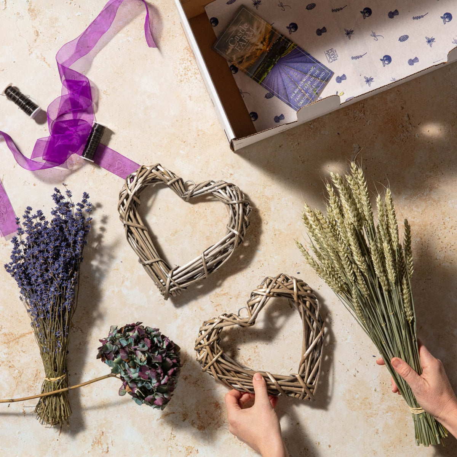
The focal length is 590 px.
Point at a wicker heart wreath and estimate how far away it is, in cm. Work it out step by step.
Pixel: (146, 243)
Edge pixels: (119, 201), (233, 249)
Apparent size = sqrt((233 - 119)^2 + (249 - 201)^2) = 124 px
Actual size: about 21.9 cm
Depth = focal length * actual size / apparent size = 590 * 21.9 / 124 = 104.2 cm
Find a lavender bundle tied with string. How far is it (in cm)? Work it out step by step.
Pixel: (52, 288)
Edge pixels: (50, 424), (55, 188)
Apparent size = sqrt((55 - 50)^2 + (424 - 188)^2) = 236 px
Actual size: about 41.4 cm
Depth = focal length * actual size / apparent size = 590 * 41.4 / 236 = 103.5 cm
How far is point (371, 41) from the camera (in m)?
1.079
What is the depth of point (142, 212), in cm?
108.1
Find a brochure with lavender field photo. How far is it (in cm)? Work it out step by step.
Pixel: (272, 59)
Edge pixels: (227, 27), (320, 94)
Apparent size = sqrt((320 - 227)^2 + (94 - 27)^2) = 115 px
Actual size: about 20.8 cm
Depth = focal length * actual size / apparent size = 590 * 20.8 / 115 = 106.7 cm
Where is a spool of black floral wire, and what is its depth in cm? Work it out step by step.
Pixel: (93, 141)
Edge pixels: (86, 160), (99, 123)
Apparent size = sqrt((99 - 86)^2 + (160 - 123)^2) = 39 px
Actual size: about 7.0 cm
Depth = focal length * actual size / apparent size = 590 * 7.0 / 39 = 105.9 cm
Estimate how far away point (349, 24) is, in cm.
108.2
